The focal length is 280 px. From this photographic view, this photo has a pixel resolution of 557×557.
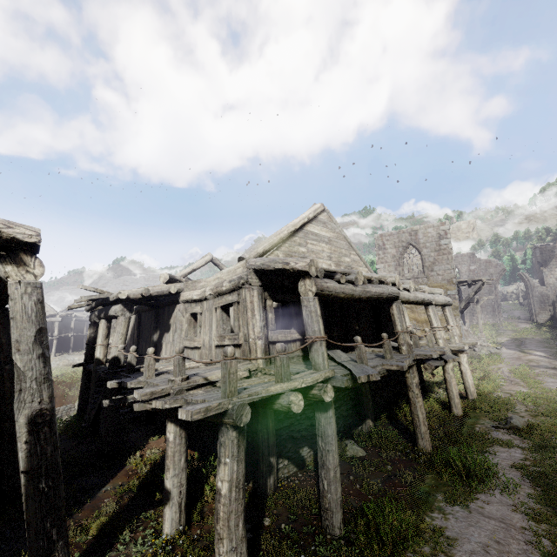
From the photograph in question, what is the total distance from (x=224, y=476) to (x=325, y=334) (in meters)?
6.26

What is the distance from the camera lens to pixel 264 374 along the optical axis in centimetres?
717

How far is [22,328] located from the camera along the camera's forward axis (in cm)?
422

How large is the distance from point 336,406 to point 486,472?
13.4ft

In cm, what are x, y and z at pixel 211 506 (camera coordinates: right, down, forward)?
(-150, 516, 629)

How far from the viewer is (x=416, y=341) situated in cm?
1018

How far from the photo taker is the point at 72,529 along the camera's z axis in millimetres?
5316

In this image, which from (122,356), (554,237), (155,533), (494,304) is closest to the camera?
(155,533)

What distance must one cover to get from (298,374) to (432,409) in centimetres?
988

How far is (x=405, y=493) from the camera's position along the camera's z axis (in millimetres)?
6520

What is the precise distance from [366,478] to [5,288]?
9.09 meters

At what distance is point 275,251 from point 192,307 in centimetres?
383

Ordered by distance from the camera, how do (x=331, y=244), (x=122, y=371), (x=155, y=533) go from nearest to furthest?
1. (x=155, y=533)
2. (x=122, y=371)
3. (x=331, y=244)

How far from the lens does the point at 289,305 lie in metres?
9.04

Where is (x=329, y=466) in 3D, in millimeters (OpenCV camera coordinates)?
(1000, 3700, 5469)

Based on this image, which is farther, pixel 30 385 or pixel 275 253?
pixel 275 253

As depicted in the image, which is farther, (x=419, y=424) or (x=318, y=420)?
(x=419, y=424)

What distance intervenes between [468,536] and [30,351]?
309 inches

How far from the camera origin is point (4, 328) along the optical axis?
7.32 m

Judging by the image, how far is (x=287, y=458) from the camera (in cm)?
756

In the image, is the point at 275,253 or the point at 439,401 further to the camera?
the point at 439,401

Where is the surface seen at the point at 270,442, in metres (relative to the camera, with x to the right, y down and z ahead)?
(-0.21, 4.09, 6.94)

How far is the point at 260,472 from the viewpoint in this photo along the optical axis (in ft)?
22.1
